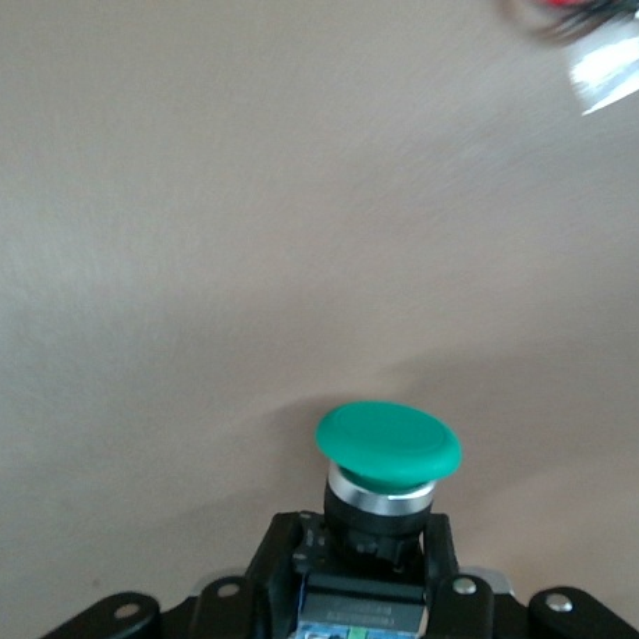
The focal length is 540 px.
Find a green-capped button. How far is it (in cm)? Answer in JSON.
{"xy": [396, 446], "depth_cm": 14.5}
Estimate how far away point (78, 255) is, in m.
0.170
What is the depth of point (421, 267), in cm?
18.5
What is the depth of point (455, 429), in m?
0.199
